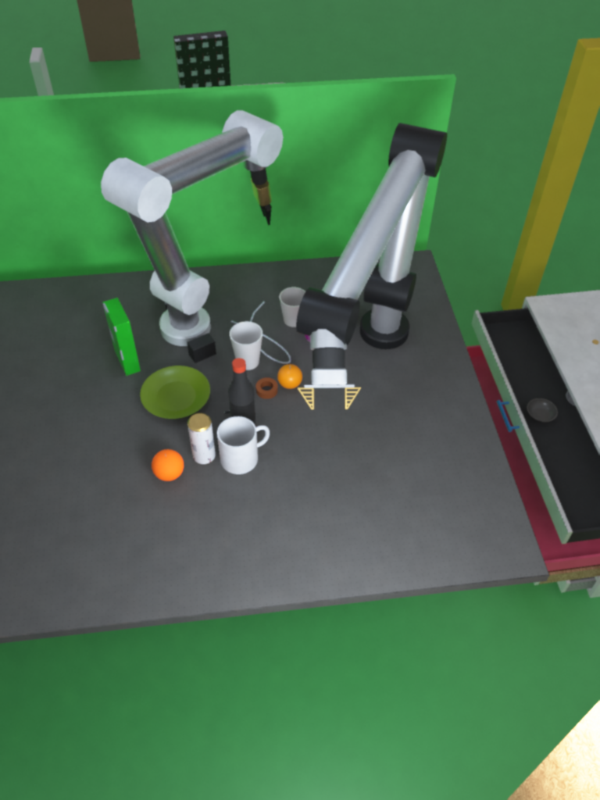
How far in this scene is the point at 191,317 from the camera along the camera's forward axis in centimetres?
201.4

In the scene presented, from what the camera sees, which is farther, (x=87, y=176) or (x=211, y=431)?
(x=87, y=176)

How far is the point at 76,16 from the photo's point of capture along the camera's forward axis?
4.78m

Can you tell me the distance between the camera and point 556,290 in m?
3.21

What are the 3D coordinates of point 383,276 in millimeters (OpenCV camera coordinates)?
(211, -309, 1916)

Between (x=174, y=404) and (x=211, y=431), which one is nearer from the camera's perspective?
(x=211, y=431)

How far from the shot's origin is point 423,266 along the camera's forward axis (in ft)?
7.45

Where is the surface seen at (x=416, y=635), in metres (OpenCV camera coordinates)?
(0.341, 0.693, 2.247)

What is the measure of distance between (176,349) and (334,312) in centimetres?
60.1

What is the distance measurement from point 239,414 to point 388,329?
1.623ft

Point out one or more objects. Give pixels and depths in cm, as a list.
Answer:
- plate [175, 392]: 193.9 cm

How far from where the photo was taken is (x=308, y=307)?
5.272ft

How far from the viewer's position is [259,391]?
1925 mm

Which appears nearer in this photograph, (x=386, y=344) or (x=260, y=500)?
(x=260, y=500)

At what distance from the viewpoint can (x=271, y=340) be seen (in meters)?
2.06

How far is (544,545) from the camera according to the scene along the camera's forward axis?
2.24 metres

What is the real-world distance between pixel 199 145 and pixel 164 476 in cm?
76.3

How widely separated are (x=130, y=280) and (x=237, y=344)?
494 mm
